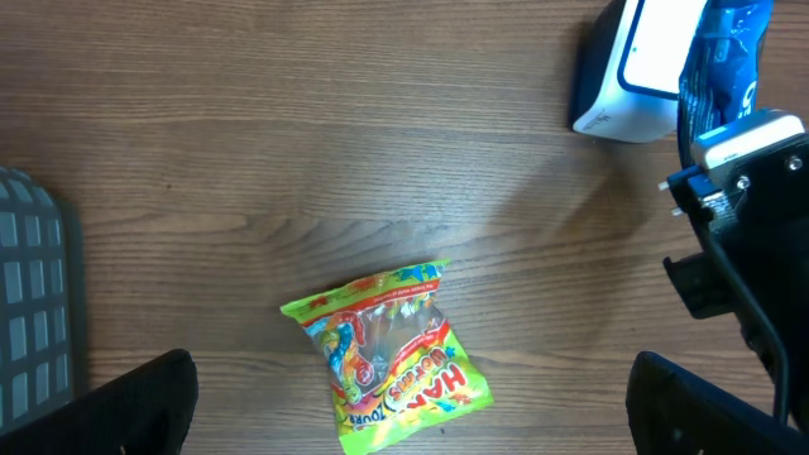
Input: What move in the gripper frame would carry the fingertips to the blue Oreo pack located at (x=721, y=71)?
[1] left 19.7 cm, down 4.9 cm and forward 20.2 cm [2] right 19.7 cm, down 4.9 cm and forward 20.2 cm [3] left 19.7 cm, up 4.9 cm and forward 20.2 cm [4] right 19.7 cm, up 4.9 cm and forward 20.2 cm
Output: 4
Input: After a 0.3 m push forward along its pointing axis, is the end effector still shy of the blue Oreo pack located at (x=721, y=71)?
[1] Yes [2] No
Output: 2
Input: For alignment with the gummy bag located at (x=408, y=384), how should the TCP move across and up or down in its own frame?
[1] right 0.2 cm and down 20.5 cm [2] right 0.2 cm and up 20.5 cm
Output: 1
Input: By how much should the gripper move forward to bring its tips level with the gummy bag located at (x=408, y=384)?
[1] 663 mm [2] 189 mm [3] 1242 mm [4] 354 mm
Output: 2
